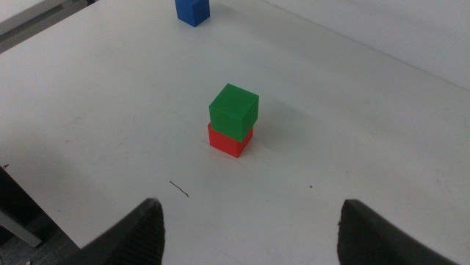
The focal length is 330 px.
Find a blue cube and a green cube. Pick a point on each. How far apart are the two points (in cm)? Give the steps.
Blue cube: pixel (188, 15), depth ≈ 69.4 cm
Green cube: pixel (233, 106), depth ≈ 44.3 cm
Gap across the image ≈ 22.9 cm
Depth gap = 69.4 − 44.3 = 25.1 cm
Distance = √(gap across the image² + depth gap²) = √(22.9² + 25.1²) = 34.0 cm
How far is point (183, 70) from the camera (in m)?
0.628
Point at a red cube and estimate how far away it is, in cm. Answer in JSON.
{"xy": [228, 144], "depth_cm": 49.5}
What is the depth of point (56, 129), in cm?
54.4
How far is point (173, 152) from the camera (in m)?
0.516
